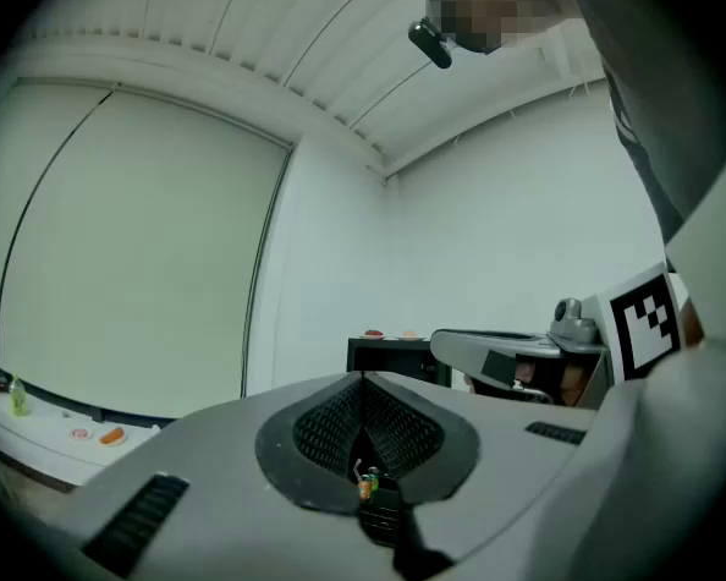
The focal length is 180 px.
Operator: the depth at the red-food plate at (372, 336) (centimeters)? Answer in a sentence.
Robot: The camera sees the red-food plate at (372, 336) at a depth of 72.7 centimeters.
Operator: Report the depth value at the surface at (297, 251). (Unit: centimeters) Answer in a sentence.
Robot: The depth of the surface at (297, 251) is 104.1 centimeters.
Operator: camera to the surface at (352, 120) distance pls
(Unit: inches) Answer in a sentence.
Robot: The distance from the camera to the surface at (352, 120) is 50.0 inches.
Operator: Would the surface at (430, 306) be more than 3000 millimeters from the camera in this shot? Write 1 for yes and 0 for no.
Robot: 0
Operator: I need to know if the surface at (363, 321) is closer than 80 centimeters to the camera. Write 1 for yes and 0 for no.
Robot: 0
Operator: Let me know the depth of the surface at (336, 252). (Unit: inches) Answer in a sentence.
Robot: The range from the camera to the surface at (336, 252) is 48.7 inches.
